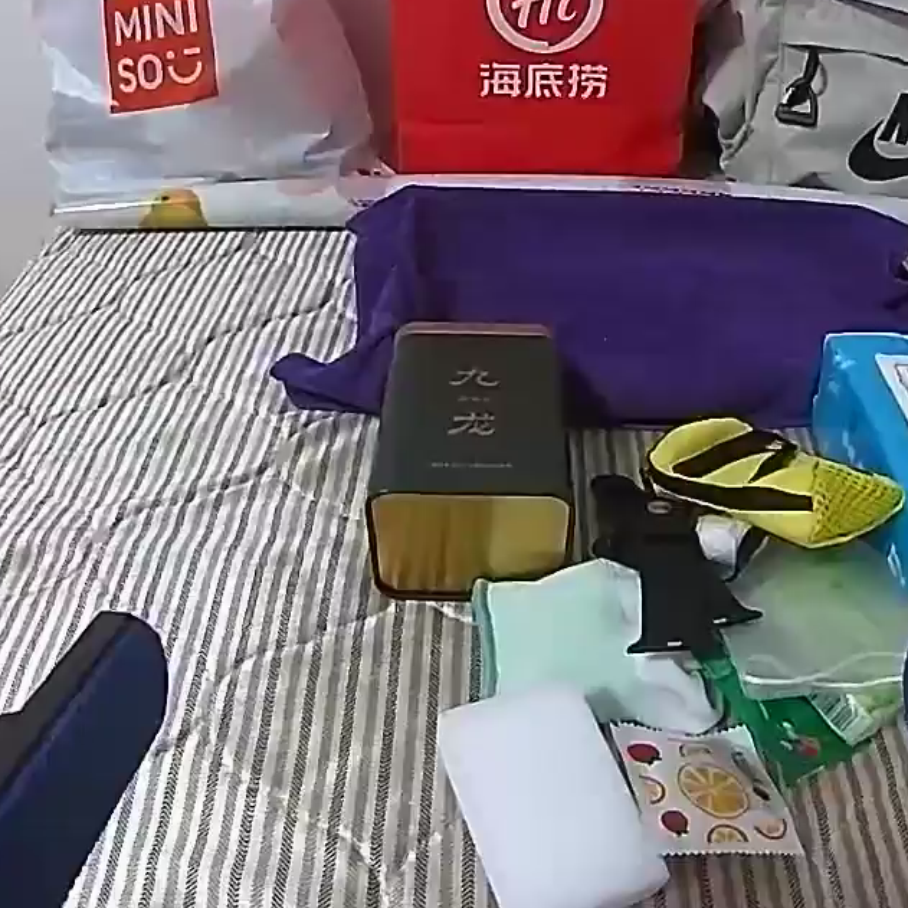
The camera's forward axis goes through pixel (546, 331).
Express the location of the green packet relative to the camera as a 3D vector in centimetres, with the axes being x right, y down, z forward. [10.3, 13.4, 30.7]
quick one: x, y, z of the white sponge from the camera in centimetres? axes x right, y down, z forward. [0.6, 13.7, 25.7]
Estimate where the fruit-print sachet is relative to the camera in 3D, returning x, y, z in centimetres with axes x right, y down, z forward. [5.9, 14.4, 27.8]
